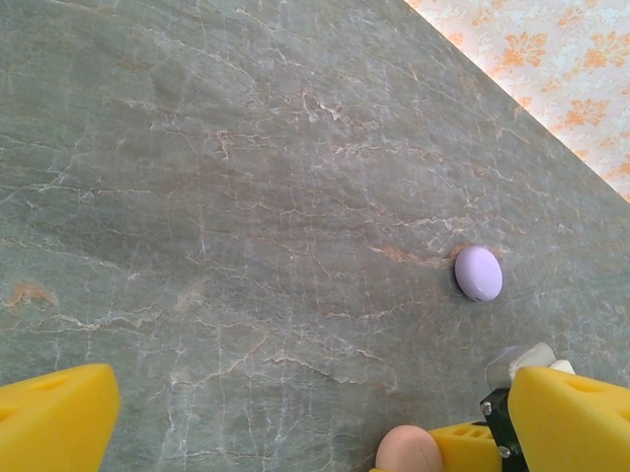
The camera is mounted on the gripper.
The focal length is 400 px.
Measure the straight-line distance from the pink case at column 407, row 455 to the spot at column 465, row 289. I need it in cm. 15.0 centimeters
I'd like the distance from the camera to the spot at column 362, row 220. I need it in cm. 31.3 centimeters
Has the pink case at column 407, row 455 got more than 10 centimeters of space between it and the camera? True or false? true
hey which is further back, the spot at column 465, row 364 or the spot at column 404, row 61 the spot at column 404, row 61
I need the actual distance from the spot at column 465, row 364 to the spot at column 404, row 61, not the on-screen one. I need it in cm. 30.0 centimeters
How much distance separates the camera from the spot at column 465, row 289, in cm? 34.2 centimeters
